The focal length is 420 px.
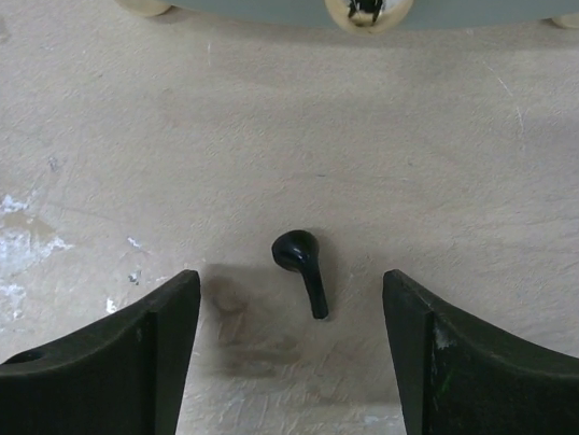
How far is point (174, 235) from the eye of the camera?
159 millimetres

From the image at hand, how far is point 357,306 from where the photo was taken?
0.152m

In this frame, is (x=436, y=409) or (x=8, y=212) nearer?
(x=436, y=409)

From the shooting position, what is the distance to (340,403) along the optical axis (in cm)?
15.1

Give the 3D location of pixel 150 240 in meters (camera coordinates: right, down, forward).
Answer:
(-0.052, 0.009, 0.159)

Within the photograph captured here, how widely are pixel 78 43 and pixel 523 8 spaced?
6.10 inches

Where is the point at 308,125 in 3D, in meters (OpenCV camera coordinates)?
(0.007, -0.034, 0.158)

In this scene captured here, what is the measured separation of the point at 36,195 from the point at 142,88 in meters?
0.058

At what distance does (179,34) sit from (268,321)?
113 millimetres

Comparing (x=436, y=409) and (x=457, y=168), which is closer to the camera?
(x=436, y=409)

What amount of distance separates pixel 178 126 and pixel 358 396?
0.120m

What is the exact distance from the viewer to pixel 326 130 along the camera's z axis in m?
0.157

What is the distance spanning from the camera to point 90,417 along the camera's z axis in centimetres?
7.0

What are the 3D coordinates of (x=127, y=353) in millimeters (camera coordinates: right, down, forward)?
(-33, 28, 85)

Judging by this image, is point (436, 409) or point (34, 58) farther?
point (34, 58)

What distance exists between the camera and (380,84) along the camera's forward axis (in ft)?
0.515

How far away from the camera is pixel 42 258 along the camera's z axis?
0.162 metres

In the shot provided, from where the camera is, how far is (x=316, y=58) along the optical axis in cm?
15.9

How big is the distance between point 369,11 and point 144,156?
100 mm

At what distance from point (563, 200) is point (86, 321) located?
18.2 centimetres

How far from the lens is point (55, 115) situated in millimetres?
165
